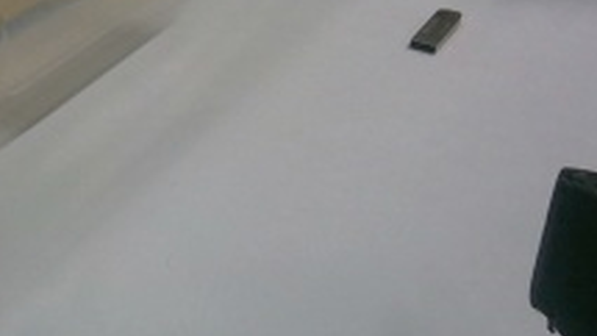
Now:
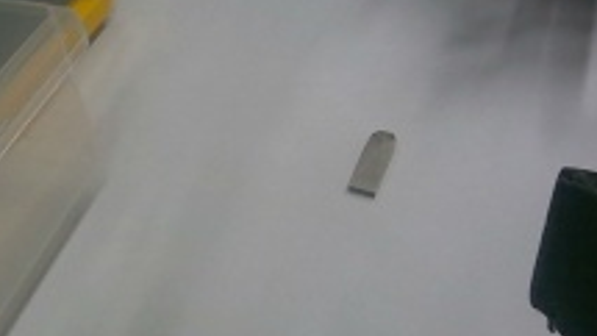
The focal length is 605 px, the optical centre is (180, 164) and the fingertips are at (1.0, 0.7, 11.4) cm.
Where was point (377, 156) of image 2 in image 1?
[442, 24]
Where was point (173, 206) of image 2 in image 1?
[236, 42]
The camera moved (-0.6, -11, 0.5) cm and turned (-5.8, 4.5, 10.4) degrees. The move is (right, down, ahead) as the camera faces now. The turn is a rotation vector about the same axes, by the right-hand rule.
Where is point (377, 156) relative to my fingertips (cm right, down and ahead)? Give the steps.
In image 1: (442, 24)
Lens distortion: small
With the camera's turn undone = (442, 24) rotated by (5.8, -4.5, -10.4) degrees = (360, -78)
Disparity in y = -78 - 156 = -234 px
Pixels from centre = -78 - 164 = -242 px
Depth = (focal length * move down - pixels from centre * move ahead) / disparity = (605 * (-11) - (-242) * 0.5) / (-234) = (-6655 - (-121)) / (-234) = -6534 / (-234) = 27.9 cm
Right of the camera = (x - centre x) * depth / focal length = (377 - 180) * 27.9 / 605 = 9.1 cm
Down from the camera = (y - centre y) * depth / focal length = (156 - 164) * 27.9 / 605 = -0.4 cm
From the fingertips = (right, down, depth) - fingertips = (9.1, -0.4, 27.9) - (1.0, 0.7, 11.4) = (8.1, -1.1, 16.5) cm
If I closed now, would that point be between the fingertips? no
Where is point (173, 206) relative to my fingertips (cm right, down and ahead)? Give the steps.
In image 1: (236, 42)
Lens distortion: small
With the camera's turn undone = (236, 42) rotated by (5.8, -4.5, -10.4) degrees = (160, -27)
Disparity in y = -27 - 206 = -233 px
Pixels from centre = -27 - 164 = -191 px
Depth = (focal length * move down - pixels from centre * move ahead) / disparity = (605 * (-11) - (-191) * 0.5) / (-233) = (-6655 - (-95.5)) / (-233) = -6559.5 / (-233) = 28.2 cm
Right of the camera = (x - centre x) * depth / focal length = (173 - 180) * 28.2 / 605 = -0.3 cm
Down from the camera = (y - centre y) * depth / focal length = (206 - 164) * 28.2 / 605 = 2.0 cm
From the fingertips = (right, down, depth) - fingertips = (-0.3, 2.0, 28.2) - (1.0, 0.7, 11.4) = (-1.3, 1.3, 16.8) cm
If I closed now, would that point be between the fingertips? no
